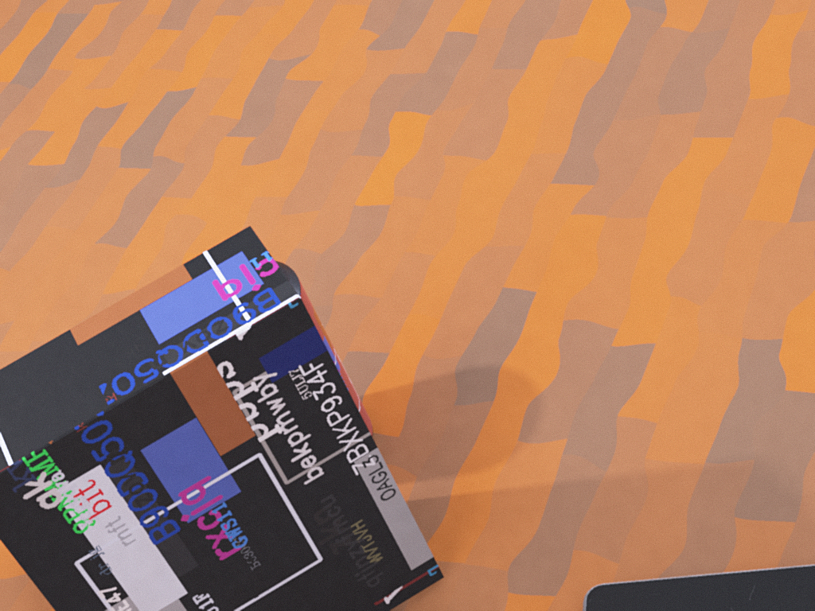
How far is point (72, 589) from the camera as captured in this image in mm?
807

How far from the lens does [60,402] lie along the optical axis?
0.774 meters

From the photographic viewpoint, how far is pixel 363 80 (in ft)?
4.045

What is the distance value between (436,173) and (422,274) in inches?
3.57

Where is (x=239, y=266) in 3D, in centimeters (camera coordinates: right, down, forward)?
(-7.4, -1.7, 79.9)

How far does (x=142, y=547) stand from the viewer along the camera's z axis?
81.1cm

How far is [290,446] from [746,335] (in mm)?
277

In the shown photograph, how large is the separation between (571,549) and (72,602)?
24.7 centimetres

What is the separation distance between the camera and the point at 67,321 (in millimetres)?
1152

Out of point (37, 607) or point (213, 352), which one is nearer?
point (213, 352)

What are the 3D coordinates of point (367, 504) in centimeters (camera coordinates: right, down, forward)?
(-1.9, 9.5, 85.7)

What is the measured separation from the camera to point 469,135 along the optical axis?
3.783ft

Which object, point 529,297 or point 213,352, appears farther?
point 529,297

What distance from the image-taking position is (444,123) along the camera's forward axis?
1.170 meters

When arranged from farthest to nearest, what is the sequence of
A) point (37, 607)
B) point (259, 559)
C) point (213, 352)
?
point (37, 607)
point (259, 559)
point (213, 352)

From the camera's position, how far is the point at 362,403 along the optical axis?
1.014 metres

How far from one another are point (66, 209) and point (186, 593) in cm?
46.7

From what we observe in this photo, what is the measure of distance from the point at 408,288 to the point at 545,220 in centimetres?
9.1

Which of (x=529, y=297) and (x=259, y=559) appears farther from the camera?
(x=529, y=297)

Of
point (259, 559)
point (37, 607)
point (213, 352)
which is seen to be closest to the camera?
point (213, 352)

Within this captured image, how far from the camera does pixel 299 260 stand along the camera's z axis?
1.120 m

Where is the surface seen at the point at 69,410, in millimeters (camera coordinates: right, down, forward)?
(-144, 45, 768)

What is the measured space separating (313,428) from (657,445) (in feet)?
0.668
